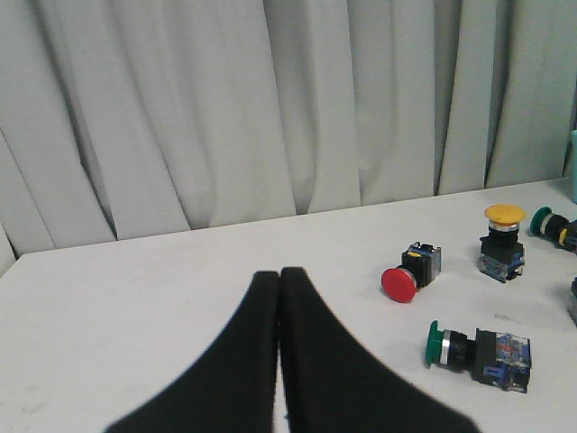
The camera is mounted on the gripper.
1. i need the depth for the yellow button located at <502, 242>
~45.7 cm
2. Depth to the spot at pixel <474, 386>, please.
~34.4 cm
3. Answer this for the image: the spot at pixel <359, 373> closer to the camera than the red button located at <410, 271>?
Yes
